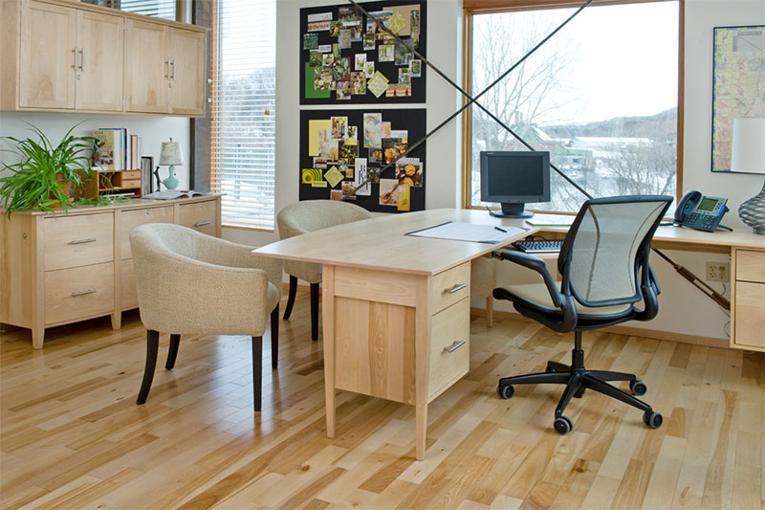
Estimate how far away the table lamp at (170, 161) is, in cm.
522.3
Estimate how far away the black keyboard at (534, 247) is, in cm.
367.6
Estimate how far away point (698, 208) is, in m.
3.932
